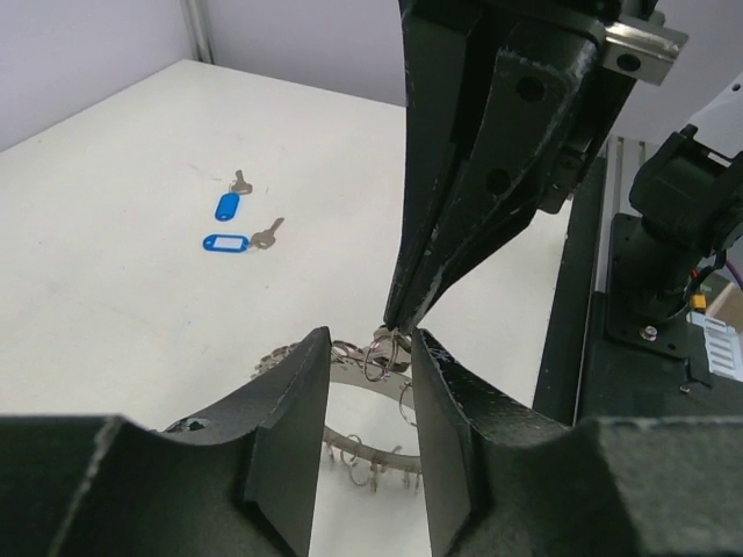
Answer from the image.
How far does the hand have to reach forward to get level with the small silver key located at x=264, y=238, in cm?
26.4
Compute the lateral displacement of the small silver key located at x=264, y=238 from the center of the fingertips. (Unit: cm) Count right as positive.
-11.5
